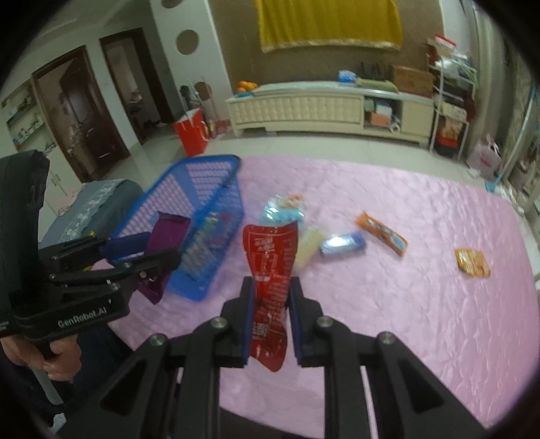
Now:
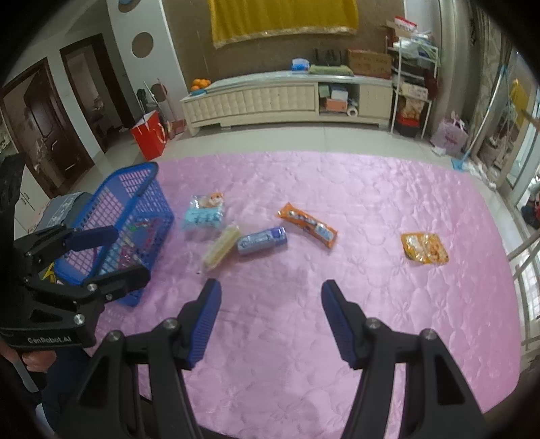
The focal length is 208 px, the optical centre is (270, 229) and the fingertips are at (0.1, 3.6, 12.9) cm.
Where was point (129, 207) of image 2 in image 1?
[213, 198]
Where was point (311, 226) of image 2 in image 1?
[387, 235]
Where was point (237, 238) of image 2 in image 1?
[319, 240]
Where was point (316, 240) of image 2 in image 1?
[389, 248]
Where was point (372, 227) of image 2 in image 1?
[432, 241]
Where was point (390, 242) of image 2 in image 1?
[447, 255]
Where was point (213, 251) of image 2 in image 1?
[299, 251]
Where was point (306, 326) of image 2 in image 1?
[383, 325]
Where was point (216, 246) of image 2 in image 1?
[301, 247]
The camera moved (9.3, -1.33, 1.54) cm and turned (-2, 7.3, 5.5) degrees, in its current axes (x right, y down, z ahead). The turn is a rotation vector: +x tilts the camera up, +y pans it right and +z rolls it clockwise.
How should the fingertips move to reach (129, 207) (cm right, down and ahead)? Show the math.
Match in image 1: (213, 198)
Lens distortion: too large to triangulate
Depth by eye: about 26.1 cm
Right of the camera: about -21.6 cm
Down from the camera: about -3.3 cm
From the fingertips = (right, down, depth) - fingertips = (-21.6, -3.3, 26.1) - (0.1, 3.6, 12.9) = (-21.7, -6.9, 13.2) cm
Is that point where the fingertips would close? no
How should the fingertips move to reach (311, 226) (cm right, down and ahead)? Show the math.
Match in image 1: (387, 235)
Lens distortion: too large to triangulate
Depth by eye: about 32.3 cm
Right of the camera = (x - centre x) * depth / focal length = (311 - 270) * 32.3 / 208 = 6.4 cm
Down from the camera = (y - centre y) * depth / focal length = (226 - 229) * 32.3 / 208 = -0.5 cm
From the fingertips = (right, down, depth) - fingertips = (6.4, -0.5, 32.3) - (0.1, 3.6, 12.9) = (6.3, -4.1, 19.4) cm
Is that point where the fingertips would close? no
